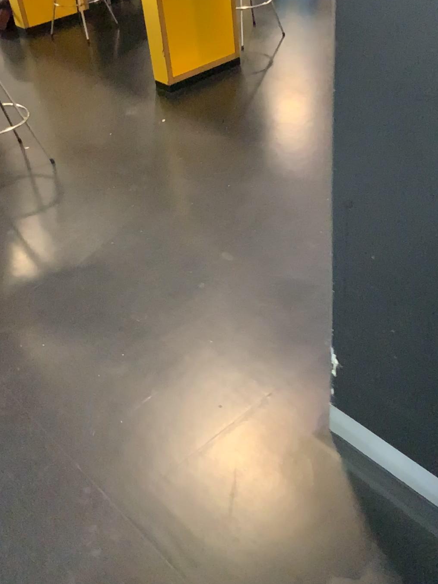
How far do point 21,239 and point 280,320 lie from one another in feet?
3.34

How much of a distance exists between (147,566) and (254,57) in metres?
2.78

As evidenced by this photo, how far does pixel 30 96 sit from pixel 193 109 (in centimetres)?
88

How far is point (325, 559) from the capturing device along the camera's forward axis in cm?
138

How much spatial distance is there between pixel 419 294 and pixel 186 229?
1277 millimetres

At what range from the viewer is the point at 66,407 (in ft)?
5.78

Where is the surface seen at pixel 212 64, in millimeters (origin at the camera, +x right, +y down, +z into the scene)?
(-33, -1155, 3452)

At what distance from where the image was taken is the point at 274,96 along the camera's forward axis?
123 inches

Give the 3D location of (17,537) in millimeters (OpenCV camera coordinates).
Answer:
(-424, 518, 1488)

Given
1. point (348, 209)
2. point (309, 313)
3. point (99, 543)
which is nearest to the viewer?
point (348, 209)

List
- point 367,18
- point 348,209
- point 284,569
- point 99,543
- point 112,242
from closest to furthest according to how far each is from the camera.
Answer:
point 367,18, point 348,209, point 284,569, point 99,543, point 112,242

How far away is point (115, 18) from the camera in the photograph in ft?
14.0

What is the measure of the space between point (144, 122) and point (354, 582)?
2.23 m

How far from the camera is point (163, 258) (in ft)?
7.32

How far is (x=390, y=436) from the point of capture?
146cm

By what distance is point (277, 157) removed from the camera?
268 cm

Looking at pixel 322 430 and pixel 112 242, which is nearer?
pixel 322 430

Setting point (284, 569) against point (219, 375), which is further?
point (219, 375)

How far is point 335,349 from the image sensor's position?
1.45 m

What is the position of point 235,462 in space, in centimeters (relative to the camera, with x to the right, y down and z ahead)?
(4, 39, 158)

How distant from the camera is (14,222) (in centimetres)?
250

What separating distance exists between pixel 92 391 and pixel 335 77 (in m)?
1.07

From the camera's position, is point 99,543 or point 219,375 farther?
point 219,375
